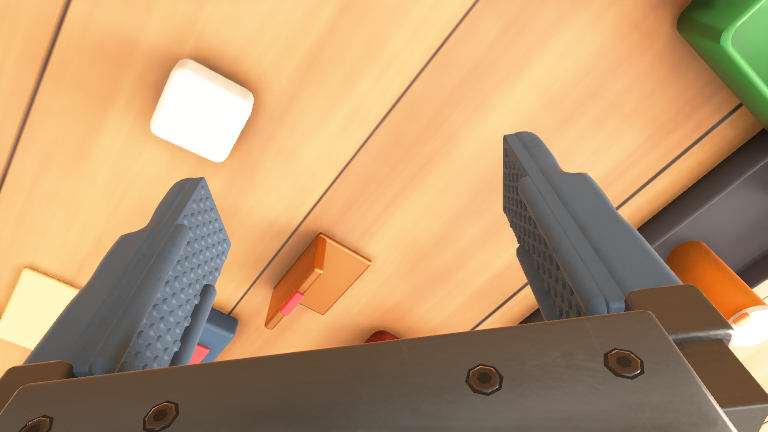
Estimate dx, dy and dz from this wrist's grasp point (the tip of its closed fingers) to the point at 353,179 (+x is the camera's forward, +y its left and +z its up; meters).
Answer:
(0.096, 0.008, 0.012)

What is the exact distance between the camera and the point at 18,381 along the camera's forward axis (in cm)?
8.2

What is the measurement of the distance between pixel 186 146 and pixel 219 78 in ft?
0.11

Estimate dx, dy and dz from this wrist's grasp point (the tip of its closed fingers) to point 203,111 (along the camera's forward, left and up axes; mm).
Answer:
(50, 71, 38)

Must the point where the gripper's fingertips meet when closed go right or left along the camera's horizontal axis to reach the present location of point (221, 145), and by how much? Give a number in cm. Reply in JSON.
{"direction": "left", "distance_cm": 6.7}

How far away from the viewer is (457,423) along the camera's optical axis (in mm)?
55

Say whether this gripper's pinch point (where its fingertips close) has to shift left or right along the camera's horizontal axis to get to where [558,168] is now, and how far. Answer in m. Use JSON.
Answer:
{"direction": "right", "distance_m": 0.054}

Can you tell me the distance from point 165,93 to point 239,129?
0.109 ft

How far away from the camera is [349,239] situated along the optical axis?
270mm

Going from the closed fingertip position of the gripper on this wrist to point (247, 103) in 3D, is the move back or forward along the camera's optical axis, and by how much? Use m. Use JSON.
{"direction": "forward", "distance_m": 0.054}

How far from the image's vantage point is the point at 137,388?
66 mm

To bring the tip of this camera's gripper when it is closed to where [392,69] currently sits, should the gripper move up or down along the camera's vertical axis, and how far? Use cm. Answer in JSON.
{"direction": "up", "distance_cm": 6.1}

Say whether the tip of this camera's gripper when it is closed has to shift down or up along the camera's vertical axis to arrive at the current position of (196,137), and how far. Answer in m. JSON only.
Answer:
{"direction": "up", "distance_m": 0.028}

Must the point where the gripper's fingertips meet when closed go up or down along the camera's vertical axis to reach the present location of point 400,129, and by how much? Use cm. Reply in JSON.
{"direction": "up", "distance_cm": 3.6}

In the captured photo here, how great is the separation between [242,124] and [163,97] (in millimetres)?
34

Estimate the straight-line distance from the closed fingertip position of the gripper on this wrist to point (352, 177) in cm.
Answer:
9.6

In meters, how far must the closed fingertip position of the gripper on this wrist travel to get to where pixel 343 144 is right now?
0.09

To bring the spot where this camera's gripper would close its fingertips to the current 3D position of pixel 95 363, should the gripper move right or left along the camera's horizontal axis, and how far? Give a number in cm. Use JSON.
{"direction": "left", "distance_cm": 4.6}

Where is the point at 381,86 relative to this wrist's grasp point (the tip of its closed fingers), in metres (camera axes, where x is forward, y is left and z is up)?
(0.069, -0.007, 0.054)

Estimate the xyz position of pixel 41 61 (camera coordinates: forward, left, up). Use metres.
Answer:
(0.210, 0.156, 0.070)
